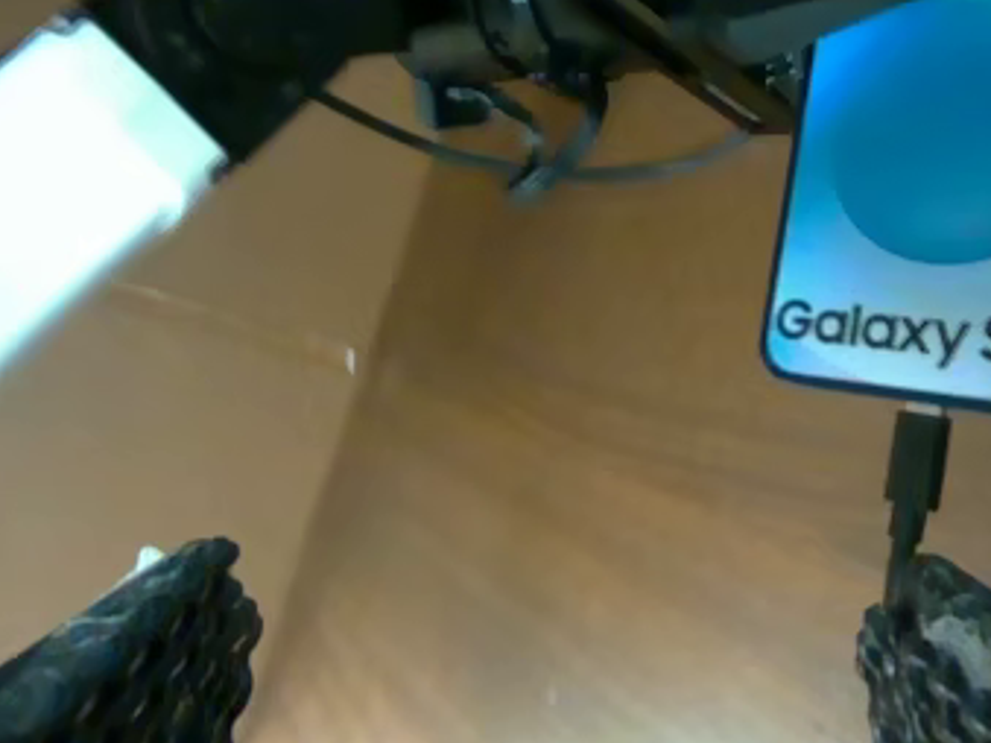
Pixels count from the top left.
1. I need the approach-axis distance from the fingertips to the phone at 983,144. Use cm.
10.6cm more.
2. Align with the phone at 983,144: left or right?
Right for the phone at 983,144.
